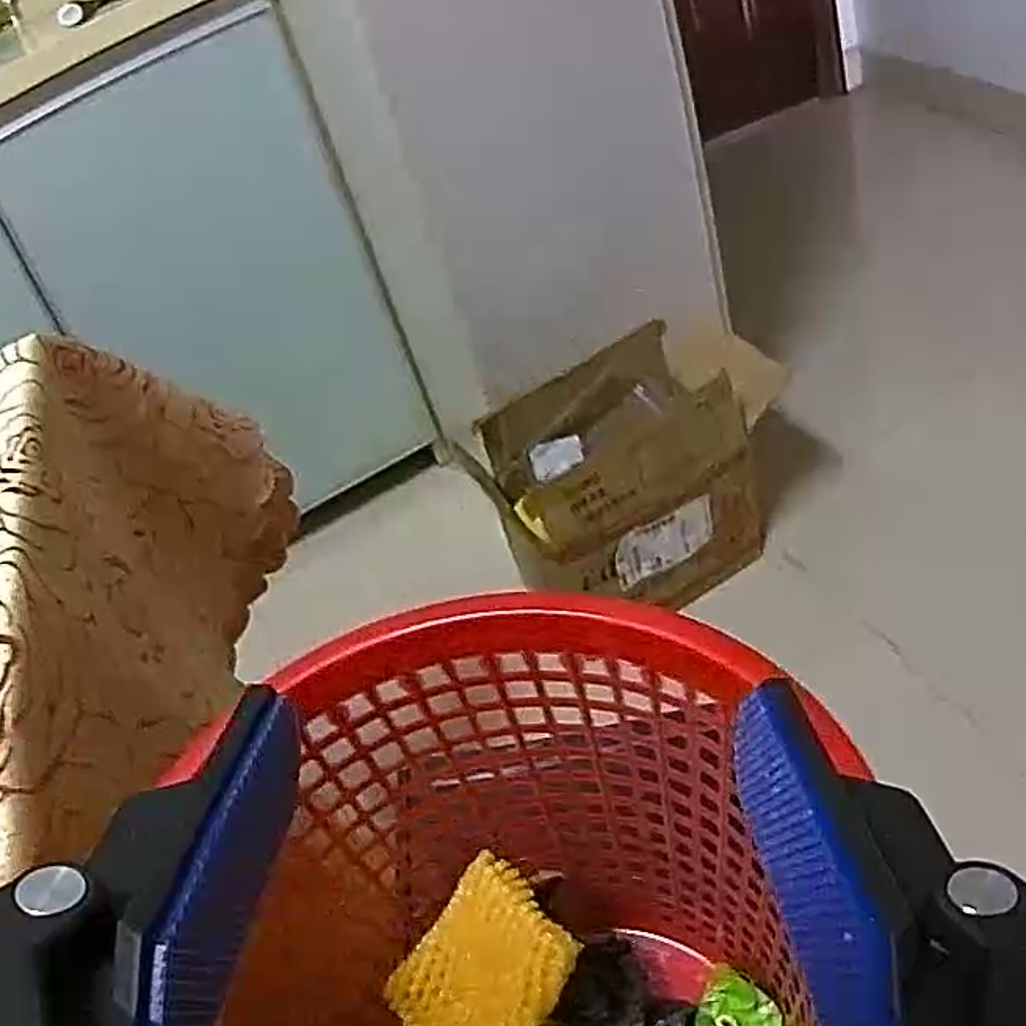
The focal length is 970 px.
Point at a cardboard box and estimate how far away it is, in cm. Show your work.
Pixel: (617, 476)
Opposite edges: (481, 439), (756, 475)
Apparent size = √((756 − 481)² + (475 − 439)²) = 277 px
Actual size ≈ 30.8 cm
Distance = focal length × actual size / apparent size = 970 × 30.8 / 277 = 107.9 cm
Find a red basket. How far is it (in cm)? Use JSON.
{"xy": [547, 730], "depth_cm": 29.9}
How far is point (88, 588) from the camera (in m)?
0.400
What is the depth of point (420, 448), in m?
1.390
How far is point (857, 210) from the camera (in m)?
1.678
